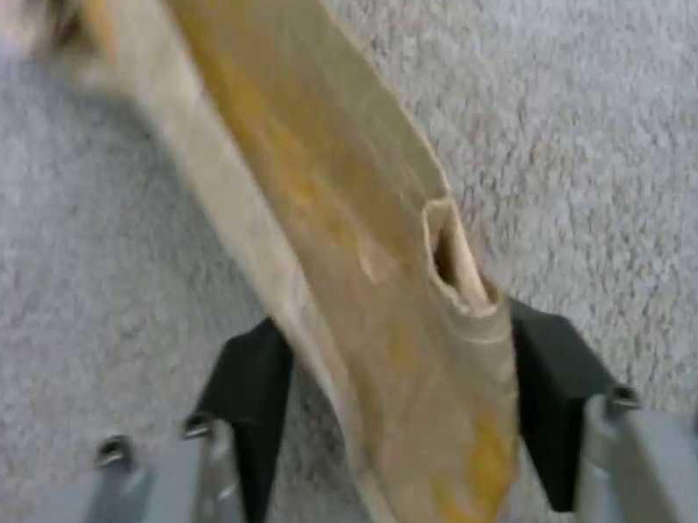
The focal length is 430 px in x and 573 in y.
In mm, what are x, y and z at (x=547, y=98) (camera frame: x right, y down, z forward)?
(70, -43, 151)

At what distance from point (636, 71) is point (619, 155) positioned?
28 millimetres

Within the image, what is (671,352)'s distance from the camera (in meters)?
0.15

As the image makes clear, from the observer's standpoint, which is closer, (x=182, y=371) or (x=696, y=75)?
(x=182, y=371)

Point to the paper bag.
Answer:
[358, 271]

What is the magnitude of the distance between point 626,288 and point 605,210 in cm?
2.1

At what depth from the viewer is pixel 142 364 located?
0.13m

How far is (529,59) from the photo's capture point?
15.2 cm

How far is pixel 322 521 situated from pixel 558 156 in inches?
4.78

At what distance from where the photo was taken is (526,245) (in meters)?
0.14

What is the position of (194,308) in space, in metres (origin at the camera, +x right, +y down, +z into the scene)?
(-0.050, 0.011, 0.140)

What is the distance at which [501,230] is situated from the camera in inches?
5.56

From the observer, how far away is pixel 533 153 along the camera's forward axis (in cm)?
14.7

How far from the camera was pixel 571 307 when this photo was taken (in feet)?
0.46

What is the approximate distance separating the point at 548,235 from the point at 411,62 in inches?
2.49

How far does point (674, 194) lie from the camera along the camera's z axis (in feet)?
0.51
